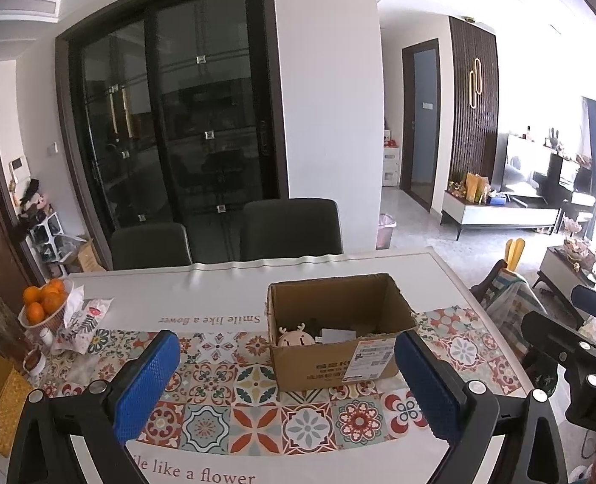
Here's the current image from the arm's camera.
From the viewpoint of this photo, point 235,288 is 2.3 feet away.
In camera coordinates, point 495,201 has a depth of 7.0 feet.
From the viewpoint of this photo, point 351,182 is 5.2 feet away.
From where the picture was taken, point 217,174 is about 5.3 feet away.
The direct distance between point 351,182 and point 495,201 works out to 6.0 feet.
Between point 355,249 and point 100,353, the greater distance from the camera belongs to point 355,249.
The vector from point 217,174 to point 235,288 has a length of 3.7 feet.
